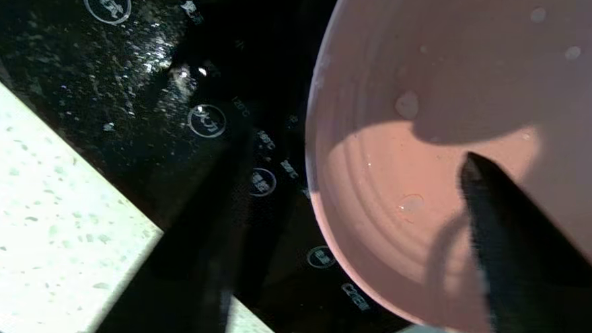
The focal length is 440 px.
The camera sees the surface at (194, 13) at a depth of 13.1 cm.
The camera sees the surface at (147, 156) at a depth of 15.7 cm.
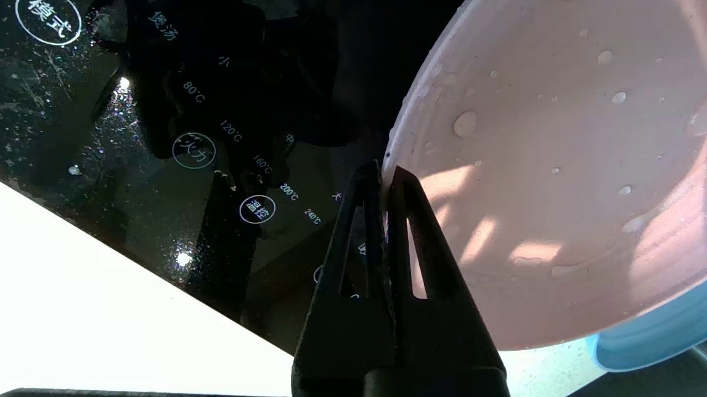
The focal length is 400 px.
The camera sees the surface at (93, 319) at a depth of 15.0 cm.
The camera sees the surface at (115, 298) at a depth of 14.7 cm.
